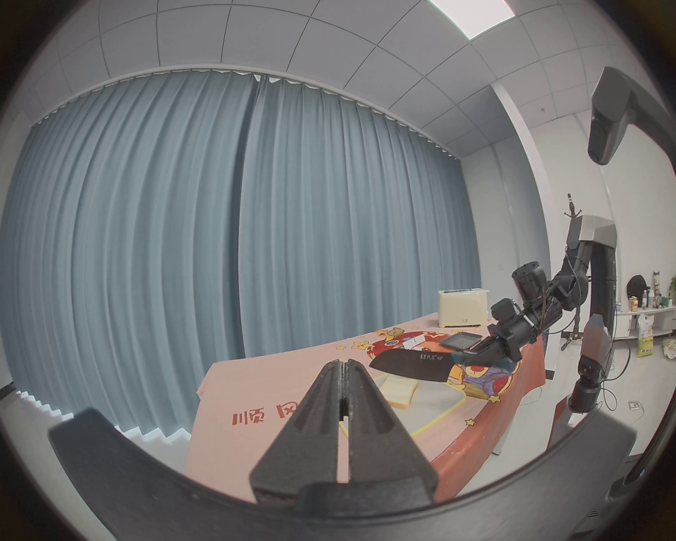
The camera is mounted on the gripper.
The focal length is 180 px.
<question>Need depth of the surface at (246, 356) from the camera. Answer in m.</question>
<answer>0.944 m</answer>
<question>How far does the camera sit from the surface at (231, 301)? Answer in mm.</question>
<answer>975 mm</answer>
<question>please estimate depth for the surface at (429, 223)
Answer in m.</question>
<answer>1.880 m</answer>
